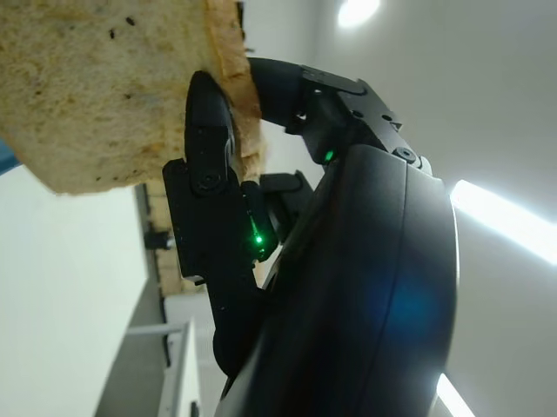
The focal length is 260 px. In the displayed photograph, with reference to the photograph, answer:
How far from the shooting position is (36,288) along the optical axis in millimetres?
277

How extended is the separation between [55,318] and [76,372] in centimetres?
10.2

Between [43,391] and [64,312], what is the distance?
86 mm

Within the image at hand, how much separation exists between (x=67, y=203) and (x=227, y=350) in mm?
358

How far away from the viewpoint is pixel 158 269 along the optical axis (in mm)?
3447

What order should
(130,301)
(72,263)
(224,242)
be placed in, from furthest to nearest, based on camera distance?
(130,301) → (72,263) → (224,242)

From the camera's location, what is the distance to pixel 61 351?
0.319m

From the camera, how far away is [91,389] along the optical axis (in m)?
0.388

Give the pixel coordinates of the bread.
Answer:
[97, 87]

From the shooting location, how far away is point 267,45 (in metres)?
3.119

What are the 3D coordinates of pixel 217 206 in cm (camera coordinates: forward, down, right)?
(7.8, 0.0, -1.6)

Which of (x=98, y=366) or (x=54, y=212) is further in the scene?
(x=98, y=366)

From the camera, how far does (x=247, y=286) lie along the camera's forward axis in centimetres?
7.3

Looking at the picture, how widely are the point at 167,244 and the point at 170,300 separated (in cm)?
71.6

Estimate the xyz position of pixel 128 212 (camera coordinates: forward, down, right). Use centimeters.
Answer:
(54.2, 1.4, -29.5)

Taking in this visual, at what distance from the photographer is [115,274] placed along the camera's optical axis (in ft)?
1.556

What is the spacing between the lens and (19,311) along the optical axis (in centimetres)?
25.3
